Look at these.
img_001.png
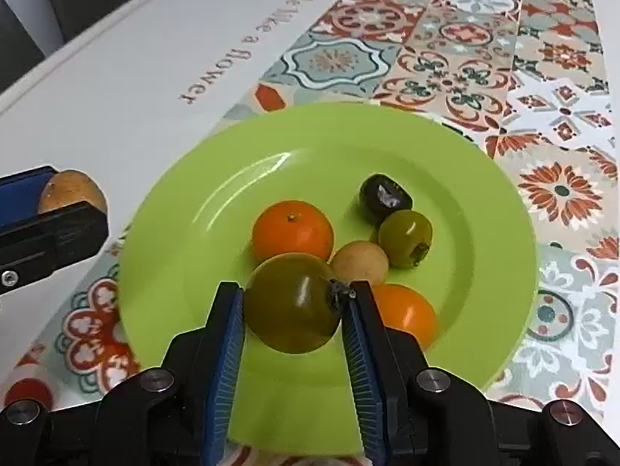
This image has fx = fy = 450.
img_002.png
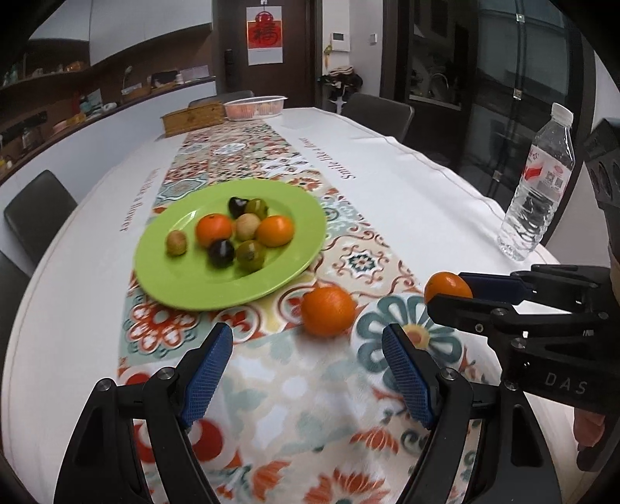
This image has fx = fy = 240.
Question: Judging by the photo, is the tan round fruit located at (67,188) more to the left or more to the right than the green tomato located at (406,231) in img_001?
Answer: left

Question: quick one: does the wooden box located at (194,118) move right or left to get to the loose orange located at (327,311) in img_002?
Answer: right

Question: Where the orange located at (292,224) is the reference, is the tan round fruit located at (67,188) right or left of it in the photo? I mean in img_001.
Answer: left

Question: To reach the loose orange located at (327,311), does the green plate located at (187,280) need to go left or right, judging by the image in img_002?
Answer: right

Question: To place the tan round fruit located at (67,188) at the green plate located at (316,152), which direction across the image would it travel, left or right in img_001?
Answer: right

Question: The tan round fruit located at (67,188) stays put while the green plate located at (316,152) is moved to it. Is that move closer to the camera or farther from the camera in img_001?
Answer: closer

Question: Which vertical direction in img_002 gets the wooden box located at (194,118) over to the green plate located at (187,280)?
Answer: down

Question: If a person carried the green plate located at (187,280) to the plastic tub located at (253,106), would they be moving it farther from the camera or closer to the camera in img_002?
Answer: farther

